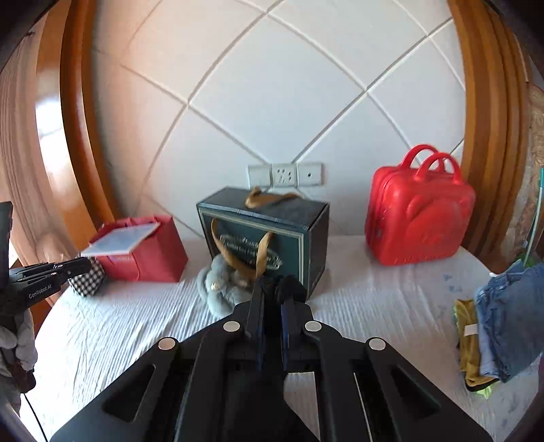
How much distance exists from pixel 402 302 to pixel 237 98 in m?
0.695

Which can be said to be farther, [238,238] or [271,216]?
[238,238]

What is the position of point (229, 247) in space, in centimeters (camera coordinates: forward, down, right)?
(45.5, 4.2, -8.9)

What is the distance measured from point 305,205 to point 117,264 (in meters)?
0.501

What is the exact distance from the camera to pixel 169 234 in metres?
0.470

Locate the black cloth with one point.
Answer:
(289, 287)

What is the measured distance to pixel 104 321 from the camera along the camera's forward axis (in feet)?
1.178

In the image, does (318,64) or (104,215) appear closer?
(318,64)

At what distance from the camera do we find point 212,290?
0.389 m

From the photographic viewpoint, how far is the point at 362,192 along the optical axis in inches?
26.44

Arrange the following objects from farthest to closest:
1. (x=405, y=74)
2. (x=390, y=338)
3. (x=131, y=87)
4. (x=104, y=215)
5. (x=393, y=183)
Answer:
(x=104, y=215) > (x=131, y=87) > (x=405, y=74) > (x=393, y=183) > (x=390, y=338)

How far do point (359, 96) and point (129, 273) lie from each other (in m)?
0.830

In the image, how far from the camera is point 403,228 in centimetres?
37.0

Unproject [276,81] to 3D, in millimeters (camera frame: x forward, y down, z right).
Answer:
(502, -430, 20)

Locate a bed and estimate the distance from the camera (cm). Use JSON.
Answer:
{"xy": [118, 326], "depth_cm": 35.3}

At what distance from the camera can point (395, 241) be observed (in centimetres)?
39.2

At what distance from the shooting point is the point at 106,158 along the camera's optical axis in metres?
0.665

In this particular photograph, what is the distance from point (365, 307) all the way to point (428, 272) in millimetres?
219

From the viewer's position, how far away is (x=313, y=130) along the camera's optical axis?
57.8 centimetres
